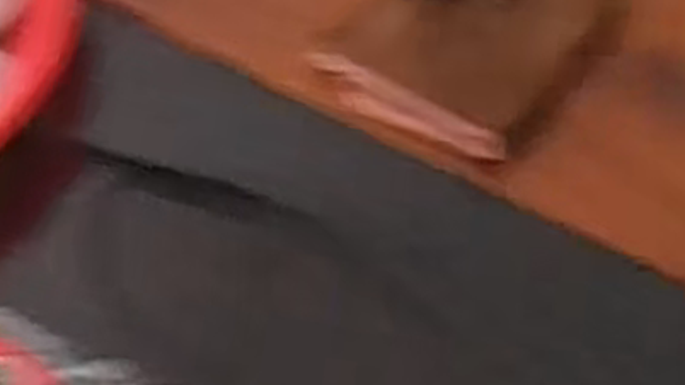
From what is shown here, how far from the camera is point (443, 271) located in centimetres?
57.3

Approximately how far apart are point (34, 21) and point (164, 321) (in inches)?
7.80

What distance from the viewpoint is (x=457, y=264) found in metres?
0.572

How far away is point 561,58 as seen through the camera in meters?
0.614

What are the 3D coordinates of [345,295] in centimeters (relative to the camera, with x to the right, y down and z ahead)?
(0.1, 4.7, 57.4)

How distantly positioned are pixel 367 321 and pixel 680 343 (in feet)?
0.461

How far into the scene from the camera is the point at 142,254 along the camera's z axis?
0.587 meters

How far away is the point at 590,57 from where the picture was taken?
0.617 meters

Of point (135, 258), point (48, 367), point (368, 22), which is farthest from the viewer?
point (368, 22)

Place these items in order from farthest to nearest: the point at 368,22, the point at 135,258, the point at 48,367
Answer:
the point at 368,22
the point at 135,258
the point at 48,367

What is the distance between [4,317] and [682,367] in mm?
297

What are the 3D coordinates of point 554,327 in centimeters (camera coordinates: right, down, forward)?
(9.6, 6.1, 55.7)

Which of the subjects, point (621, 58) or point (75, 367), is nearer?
point (75, 367)

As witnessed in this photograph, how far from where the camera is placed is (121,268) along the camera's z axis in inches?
22.74

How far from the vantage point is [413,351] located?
0.567 meters

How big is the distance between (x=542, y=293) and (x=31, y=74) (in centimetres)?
29.0

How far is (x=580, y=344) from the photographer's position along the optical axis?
1.813 feet

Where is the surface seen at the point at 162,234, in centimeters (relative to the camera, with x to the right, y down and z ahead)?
(-8.5, 2.0, 60.1)

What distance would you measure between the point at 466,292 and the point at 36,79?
10.02 inches

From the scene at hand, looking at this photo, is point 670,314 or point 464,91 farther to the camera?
point 464,91

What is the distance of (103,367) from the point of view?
531 mm

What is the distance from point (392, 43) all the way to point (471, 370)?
0.174 metres

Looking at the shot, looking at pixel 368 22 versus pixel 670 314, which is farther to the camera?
pixel 368 22
